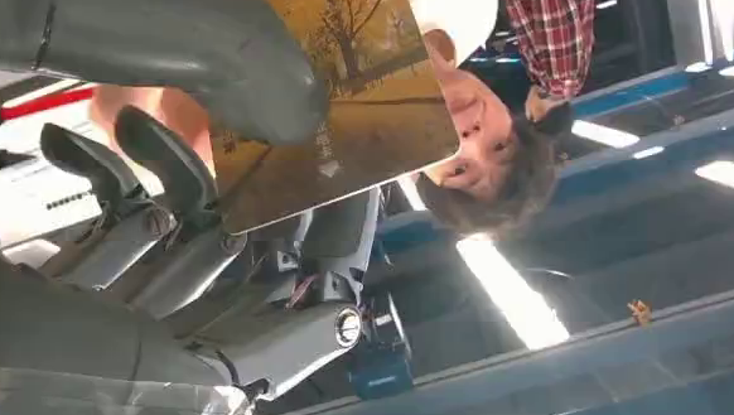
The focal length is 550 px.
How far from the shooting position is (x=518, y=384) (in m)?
2.346

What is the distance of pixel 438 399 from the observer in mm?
2386

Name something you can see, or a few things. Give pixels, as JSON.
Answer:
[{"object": "card", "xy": [334, 86]}]

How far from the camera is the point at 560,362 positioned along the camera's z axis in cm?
231.8

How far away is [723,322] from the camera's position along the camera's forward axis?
2181mm

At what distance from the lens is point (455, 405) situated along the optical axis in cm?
239.6
